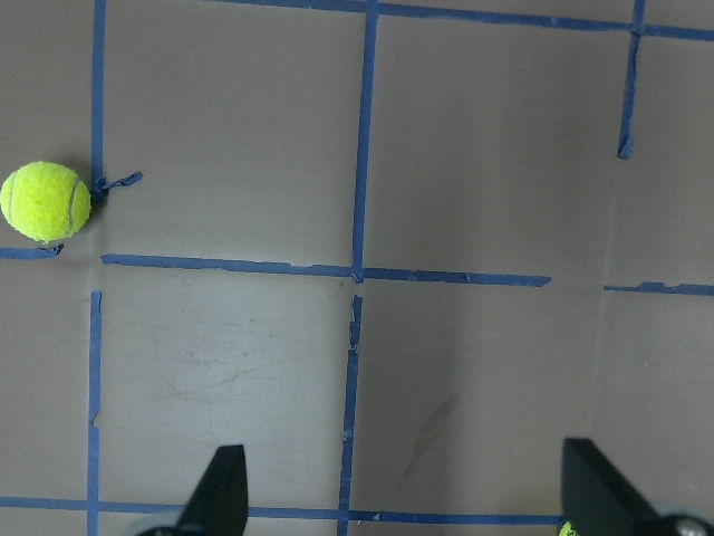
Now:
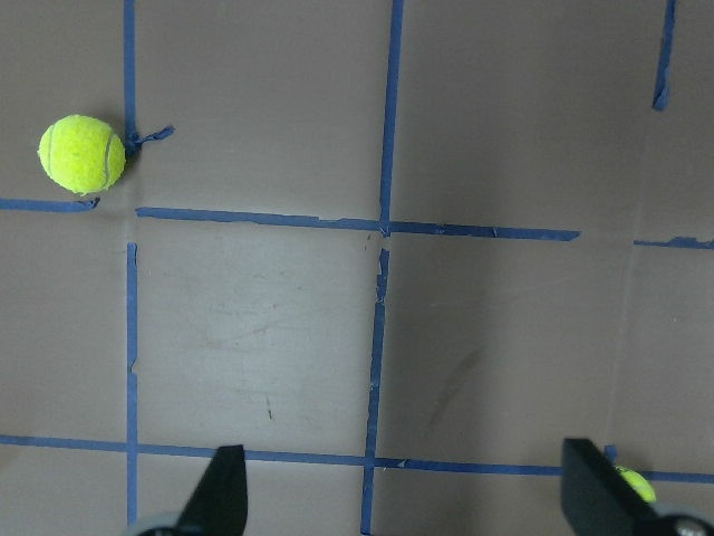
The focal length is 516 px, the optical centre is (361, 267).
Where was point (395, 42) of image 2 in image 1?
[366, 92]
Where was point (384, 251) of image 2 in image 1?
[357, 298]
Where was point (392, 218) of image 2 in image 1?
[364, 264]
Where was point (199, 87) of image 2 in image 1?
[168, 133]
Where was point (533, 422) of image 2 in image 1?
[510, 470]
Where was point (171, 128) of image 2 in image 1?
[139, 174]
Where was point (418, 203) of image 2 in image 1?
[391, 250]
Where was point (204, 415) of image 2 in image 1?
[170, 470]
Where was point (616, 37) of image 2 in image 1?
[581, 89]
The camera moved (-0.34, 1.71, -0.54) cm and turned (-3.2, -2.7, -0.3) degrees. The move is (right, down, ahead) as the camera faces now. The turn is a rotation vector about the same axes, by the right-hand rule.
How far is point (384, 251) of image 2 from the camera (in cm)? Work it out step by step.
Same point in image 1: (357, 298)
Lens distortion: small
Corrected for the turn = (357, 298) rotated by (3.2, 2.7, 0.3) degrees = (381, 269)
Disparity in y = 269 - 251 = 18 px
Pixels from centre = 269 - 267 = 2 px
Depth = (focal length * move down - pixels from centre * move ahead) / disparity = (516 * 1.71 - 2 * (-0.54)) / 18 = (882.36 - (-1.08)) / 18 = 883.44 / 18 = 49.1 cm
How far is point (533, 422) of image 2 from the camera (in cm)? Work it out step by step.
Same point in image 1: (510, 470)
Lens distortion: small
Corrected for the turn = (510, 470) rotated by (3.2, 2.7, 0.3) degrees = (532, 441)
Disparity in y = 441 - 422 = 19 px
Pixels from centre = 441 - 267 = 174 px
Depth = (focal length * move down - pixels from centre * move ahead) / disparity = (516 * 1.71 - 174 * (-0.54)) / 19 = (882.36 - (-93.96)) / 19 = 976.32 / 19 = 51.4 cm
